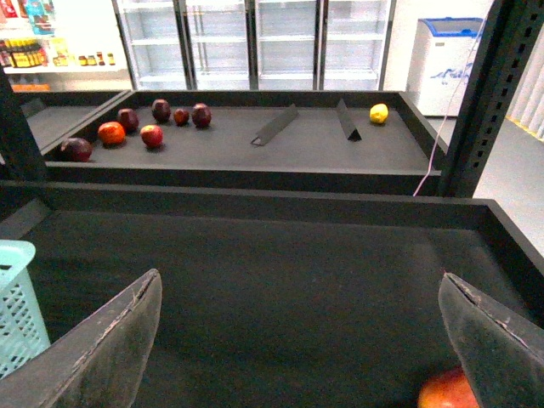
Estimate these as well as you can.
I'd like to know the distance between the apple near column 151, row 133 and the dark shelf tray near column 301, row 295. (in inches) 29.5in.
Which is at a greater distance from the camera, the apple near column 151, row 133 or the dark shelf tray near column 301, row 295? The apple.
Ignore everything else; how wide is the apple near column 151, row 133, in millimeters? 65mm.
